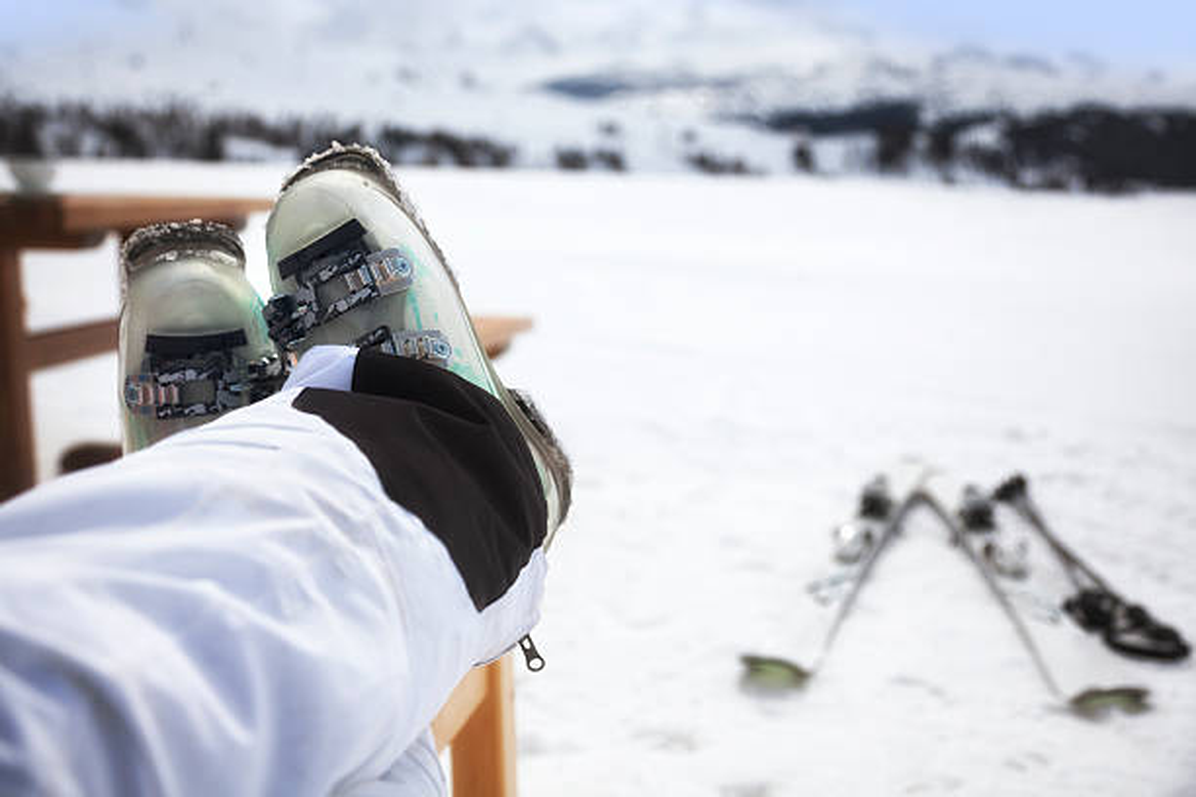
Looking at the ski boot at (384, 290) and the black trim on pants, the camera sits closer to the black trim on pants.
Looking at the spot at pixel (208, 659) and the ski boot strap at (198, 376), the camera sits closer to the spot at pixel (208, 659).
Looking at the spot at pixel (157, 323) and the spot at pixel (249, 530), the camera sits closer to the spot at pixel (249, 530).
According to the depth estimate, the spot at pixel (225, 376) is eight hundred thirty-five millimetres from the camera.
